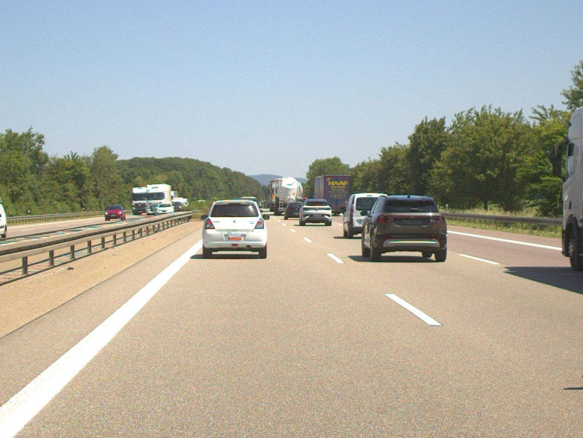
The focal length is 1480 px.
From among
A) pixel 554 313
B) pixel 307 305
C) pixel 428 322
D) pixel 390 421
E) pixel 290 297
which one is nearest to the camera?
pixel 390 421

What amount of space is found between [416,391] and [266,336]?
15.9 feet

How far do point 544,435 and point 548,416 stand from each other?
0.90m

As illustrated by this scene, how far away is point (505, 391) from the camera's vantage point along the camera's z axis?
39.0 feet

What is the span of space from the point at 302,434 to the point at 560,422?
74.2 inches

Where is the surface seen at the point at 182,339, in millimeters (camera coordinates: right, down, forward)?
(-1191, 1299, 16029)

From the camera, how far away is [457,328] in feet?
57.9

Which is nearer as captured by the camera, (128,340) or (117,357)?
(117,357)

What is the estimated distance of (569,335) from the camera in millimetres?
16823

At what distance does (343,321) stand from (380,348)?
3475 mm

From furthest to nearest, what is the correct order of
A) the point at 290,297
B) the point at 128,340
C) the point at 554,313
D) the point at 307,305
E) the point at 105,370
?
the point at 290,297 → the point at 307,305 → the point at 554,313 → the point at 128,340 → the point at 105,370

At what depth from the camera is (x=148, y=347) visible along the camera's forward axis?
604 inches

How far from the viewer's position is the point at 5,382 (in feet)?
40.2

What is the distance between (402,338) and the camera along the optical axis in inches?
646

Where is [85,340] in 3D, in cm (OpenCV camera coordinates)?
(-221, 130, 1584)

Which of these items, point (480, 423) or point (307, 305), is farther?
point (307, 305)

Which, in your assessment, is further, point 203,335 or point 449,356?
point 203,335

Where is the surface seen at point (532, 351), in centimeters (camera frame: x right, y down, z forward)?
(245, 133, 1505)

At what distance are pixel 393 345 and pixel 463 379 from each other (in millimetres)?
2944

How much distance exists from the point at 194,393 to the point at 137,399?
0.50 meters

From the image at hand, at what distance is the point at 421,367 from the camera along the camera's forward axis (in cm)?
1354

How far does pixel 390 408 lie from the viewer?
10813mm

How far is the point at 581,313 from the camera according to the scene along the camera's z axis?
65.5 ft
